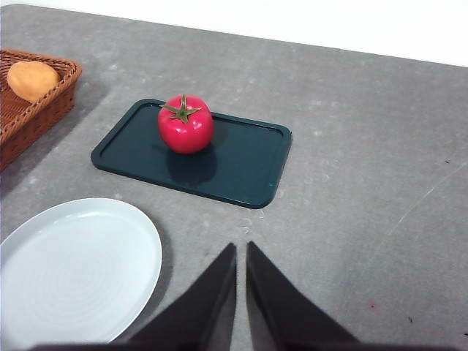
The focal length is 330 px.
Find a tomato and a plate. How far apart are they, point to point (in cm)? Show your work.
Tomato: pixel (186, 123), depth ≈ 43.4 cm
Plate: pixel (44, 307), depth ≈ 33.1 cm
Difference across the image ≈ 23.6 cm
Depth difference = 43.4 − 33.1 = 10.3 cm
Distance = √(difference across the image² + depth difference²) = √(23.6² + 10.3²) = 25.7 cm
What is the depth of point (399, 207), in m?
0.420
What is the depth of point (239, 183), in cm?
43.8
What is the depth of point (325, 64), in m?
0.645
